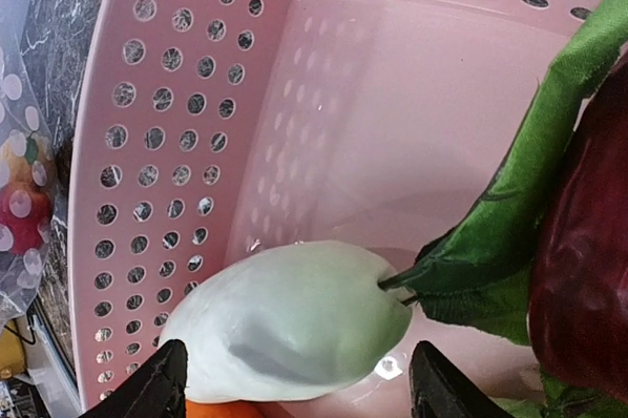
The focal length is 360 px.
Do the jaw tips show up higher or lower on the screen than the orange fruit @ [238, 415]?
Higher
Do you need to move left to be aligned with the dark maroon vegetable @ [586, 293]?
No
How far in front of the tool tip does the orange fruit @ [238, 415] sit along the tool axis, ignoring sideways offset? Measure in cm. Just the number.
2.2
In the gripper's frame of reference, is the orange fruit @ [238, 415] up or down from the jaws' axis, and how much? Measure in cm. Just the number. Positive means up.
-8.0
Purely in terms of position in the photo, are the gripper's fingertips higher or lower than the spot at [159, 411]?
Higher
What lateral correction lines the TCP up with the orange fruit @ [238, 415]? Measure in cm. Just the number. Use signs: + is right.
-2.9
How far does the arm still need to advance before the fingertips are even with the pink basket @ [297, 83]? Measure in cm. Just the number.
9.1
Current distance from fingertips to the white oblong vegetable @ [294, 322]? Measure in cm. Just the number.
1.4
